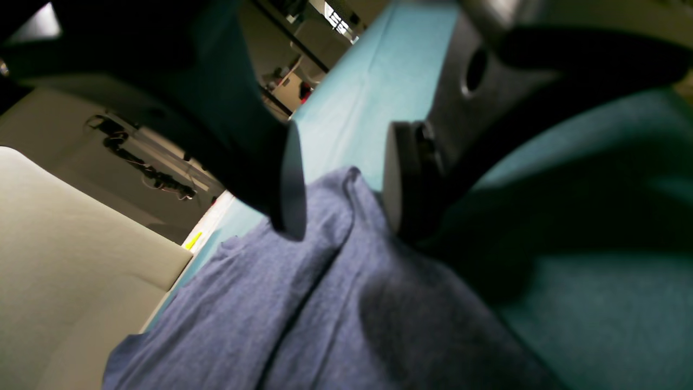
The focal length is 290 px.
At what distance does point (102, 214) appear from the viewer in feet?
2.014

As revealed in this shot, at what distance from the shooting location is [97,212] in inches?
23.97

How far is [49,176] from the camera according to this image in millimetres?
566

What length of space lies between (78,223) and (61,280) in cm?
11.0

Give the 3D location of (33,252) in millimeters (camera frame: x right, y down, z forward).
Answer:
(-557, 101, 514)

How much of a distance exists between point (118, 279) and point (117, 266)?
32mm

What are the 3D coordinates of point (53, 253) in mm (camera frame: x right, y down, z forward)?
(-538, 106, 535)

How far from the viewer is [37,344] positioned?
47.6cm

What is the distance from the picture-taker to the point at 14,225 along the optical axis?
0.504 m

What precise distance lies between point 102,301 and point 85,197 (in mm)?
213

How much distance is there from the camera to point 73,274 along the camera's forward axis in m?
0.548

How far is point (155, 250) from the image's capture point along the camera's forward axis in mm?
657

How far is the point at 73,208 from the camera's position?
0.580 meters

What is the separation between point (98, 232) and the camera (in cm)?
59.8

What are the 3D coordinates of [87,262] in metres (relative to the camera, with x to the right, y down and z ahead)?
(-0.500, 0.130, 0.570)
